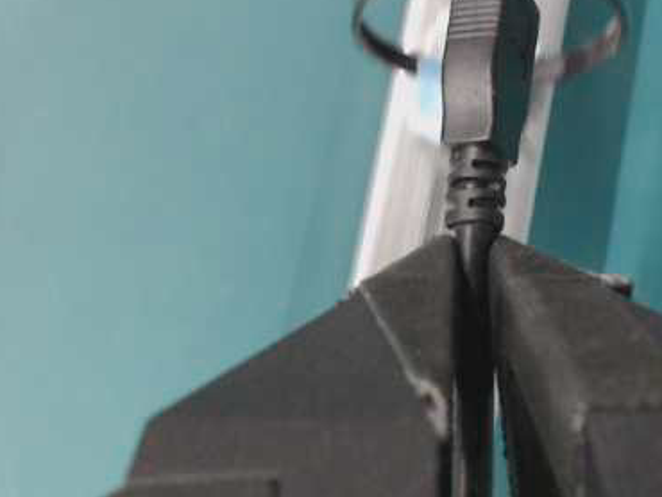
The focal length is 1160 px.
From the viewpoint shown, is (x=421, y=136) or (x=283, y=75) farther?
(x=283, y=75)

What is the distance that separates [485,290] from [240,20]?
0.118m

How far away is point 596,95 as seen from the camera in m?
0.237

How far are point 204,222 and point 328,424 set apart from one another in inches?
5.67

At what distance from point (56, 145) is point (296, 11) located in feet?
0.180

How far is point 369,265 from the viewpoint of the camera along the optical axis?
0.657 feet

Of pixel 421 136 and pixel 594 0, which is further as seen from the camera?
pixel 594 0

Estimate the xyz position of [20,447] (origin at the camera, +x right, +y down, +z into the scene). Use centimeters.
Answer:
(-5.7, 3.7, 22.0)

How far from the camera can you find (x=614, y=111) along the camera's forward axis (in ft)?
0.776

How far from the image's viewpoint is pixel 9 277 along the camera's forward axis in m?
0.227

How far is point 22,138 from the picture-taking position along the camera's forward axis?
0.762 ft

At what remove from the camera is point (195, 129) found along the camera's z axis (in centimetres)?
23.4

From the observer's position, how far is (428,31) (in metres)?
0.206

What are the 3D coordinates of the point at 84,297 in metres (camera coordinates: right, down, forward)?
(-0.047, 0.009, 0.226)

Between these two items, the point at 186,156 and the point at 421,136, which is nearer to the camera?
the point at 421,136

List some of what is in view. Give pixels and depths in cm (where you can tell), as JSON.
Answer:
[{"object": "wire", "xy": [471, 378]}, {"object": "small black plug", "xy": [489, 54], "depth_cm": 14.1}]

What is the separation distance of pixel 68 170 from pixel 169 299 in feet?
0.106

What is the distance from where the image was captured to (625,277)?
0.227 m
